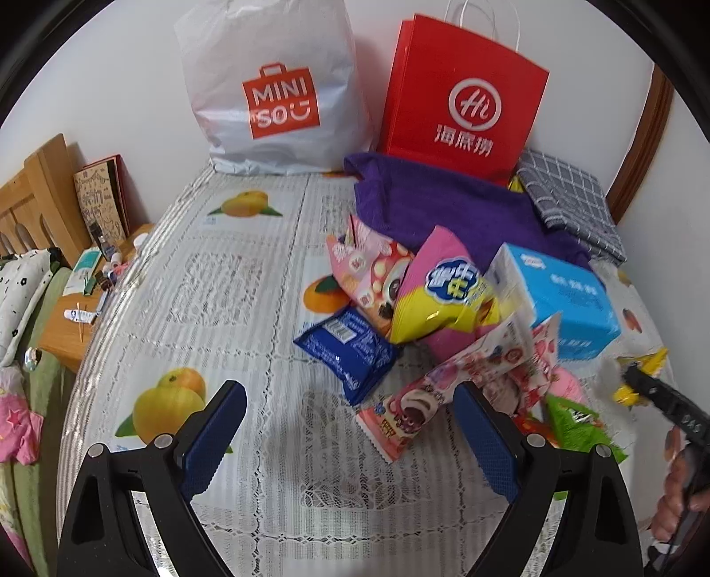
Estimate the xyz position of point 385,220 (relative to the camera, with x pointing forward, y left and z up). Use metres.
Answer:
(0.261, -0.035, 0.087)

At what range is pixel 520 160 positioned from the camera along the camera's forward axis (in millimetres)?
397

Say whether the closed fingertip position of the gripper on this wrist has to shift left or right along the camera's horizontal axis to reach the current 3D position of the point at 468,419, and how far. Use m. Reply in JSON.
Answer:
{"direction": "right", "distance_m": 0.045}

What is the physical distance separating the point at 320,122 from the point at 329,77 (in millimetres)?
64

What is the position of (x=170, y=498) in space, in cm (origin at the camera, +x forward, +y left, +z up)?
(4.1, 4.2, -4.4)

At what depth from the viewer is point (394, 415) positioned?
0.499ft

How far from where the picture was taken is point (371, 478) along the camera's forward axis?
0.139 meters

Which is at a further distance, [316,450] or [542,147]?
[542,147]

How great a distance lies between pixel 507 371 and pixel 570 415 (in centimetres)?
6.8

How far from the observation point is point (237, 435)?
0.145 meters

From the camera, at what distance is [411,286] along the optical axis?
0.182m

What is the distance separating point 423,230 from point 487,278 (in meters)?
0.095

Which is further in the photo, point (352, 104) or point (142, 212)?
point (142, 212)

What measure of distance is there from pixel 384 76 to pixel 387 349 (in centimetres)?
44.4

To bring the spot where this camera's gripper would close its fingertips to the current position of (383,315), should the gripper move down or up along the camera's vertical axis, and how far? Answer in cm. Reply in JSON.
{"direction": "up", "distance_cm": 3.0}

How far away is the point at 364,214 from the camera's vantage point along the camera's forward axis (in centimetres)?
26.5

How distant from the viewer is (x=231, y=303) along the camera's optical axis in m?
0.204

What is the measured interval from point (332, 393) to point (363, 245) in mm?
102

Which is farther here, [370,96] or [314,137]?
[370,96]

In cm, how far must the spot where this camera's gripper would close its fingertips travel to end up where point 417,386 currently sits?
4.6

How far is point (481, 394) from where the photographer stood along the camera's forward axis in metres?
0.091

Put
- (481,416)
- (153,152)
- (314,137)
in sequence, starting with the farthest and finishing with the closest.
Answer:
(153,152) → (314,137) → (481,416)

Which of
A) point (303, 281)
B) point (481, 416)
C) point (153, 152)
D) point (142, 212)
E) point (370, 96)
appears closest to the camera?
point (481, 416)

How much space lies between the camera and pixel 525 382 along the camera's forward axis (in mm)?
159

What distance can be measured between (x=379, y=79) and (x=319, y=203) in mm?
276

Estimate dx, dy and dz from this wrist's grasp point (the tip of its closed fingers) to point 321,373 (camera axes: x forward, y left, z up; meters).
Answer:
(0.050, 0.019, -0.010)

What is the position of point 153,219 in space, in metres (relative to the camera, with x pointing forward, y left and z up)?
(0.532, 0.498, 0.225)
